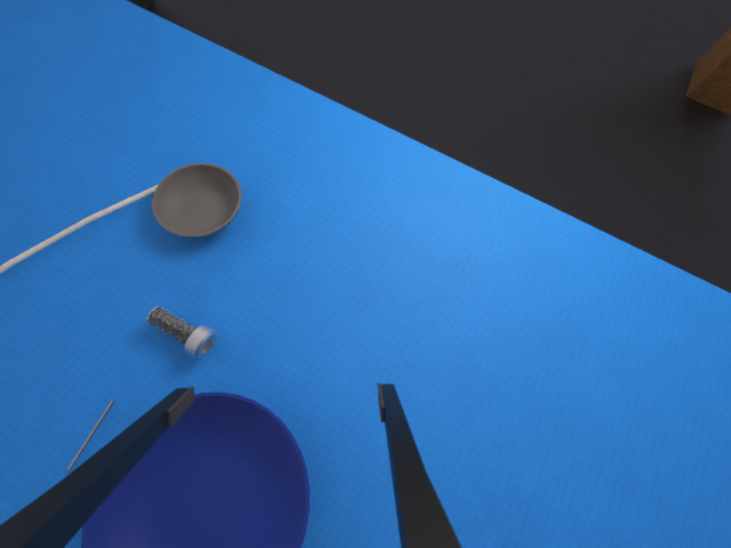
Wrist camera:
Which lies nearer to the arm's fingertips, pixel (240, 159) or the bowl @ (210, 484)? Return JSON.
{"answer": "bowl @ (210, 484)"}

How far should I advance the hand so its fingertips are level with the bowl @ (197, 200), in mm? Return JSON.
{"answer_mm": 300}

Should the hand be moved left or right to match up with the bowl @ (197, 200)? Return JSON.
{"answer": "left"}

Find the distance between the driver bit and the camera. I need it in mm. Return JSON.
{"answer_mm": 350}

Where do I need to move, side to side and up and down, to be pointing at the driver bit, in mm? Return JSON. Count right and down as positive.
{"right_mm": -213, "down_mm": 121}

